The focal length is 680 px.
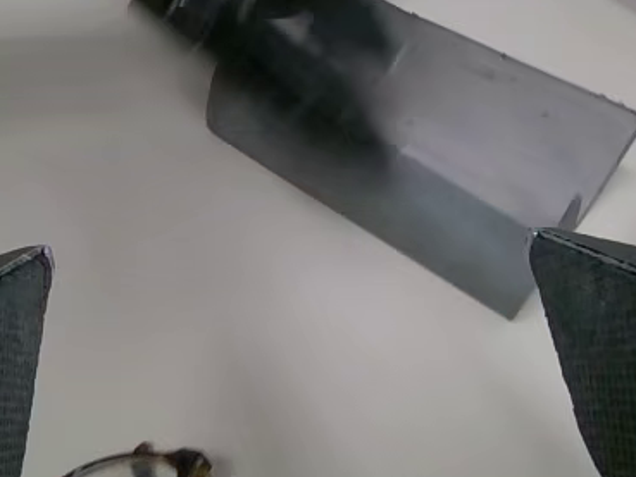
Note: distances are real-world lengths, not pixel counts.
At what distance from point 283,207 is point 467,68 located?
109 mm

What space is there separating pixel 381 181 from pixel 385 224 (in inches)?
0.69

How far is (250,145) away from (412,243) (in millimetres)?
78

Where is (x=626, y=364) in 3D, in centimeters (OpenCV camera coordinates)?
(3.5, 1.4, 8.2)

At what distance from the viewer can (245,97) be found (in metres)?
0.273

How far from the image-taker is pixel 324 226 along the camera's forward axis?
0.269 metres

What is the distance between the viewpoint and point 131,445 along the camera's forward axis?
7.40 inches

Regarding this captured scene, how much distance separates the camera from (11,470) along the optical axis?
77 millimetres

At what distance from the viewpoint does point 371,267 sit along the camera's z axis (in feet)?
0.849

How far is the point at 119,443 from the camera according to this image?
18.8 centimetres

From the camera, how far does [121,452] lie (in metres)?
0.186

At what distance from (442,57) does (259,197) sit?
4.33 inches

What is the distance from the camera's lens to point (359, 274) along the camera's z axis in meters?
0.255

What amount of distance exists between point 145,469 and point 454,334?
0.376ft

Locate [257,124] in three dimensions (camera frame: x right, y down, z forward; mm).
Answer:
(-25, -46, 277)

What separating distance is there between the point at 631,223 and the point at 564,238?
0.748ft

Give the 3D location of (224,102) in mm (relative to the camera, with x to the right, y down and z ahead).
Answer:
(-39, -57, 280)

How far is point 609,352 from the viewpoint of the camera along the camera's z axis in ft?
0.282
